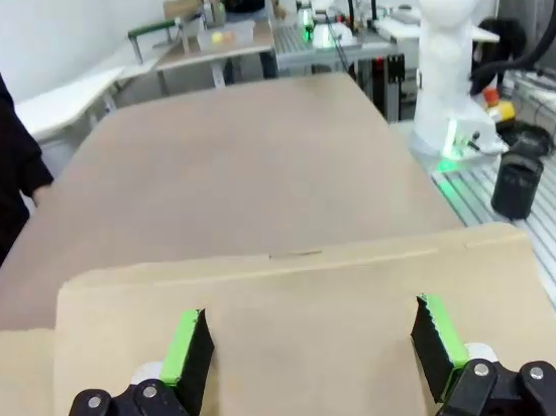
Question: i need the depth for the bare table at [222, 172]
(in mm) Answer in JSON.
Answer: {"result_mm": 508}

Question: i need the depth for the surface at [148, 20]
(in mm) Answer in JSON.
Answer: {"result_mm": 2601}

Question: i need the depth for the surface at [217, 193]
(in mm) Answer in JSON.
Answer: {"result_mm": 467}

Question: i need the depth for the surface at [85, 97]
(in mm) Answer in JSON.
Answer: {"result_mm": 1034}

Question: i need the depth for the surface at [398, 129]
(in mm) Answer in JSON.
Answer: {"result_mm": 827}

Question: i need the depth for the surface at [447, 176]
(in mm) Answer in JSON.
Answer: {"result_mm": 674}

